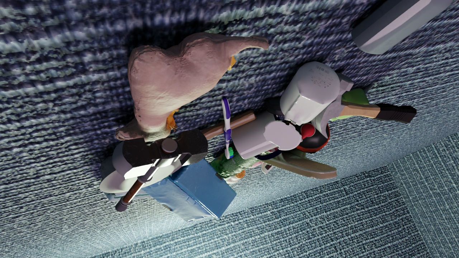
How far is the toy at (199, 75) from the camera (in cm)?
45.4
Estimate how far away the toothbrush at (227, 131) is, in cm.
63.4
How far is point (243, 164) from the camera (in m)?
0.805
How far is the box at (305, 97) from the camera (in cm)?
58.5
